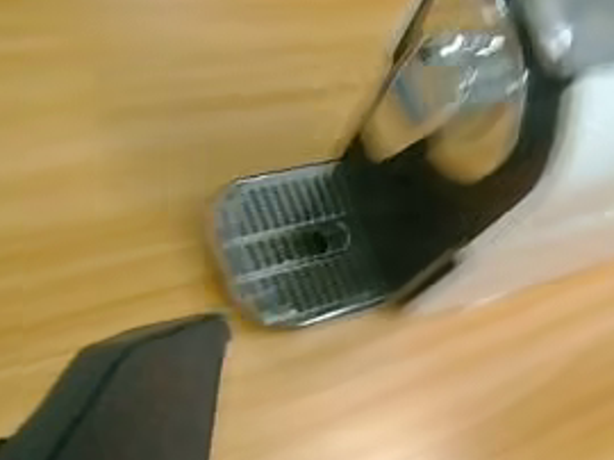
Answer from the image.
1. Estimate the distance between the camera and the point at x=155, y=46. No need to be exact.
Approx. 43 cm
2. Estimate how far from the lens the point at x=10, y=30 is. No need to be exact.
Approx. 41 cm
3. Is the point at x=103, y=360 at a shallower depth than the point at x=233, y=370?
Yes
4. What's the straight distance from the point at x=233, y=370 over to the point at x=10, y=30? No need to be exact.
Approx. 20 cm
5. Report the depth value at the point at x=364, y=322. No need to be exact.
Approx. 40 cm
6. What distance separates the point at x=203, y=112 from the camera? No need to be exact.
Approx. 42 cm
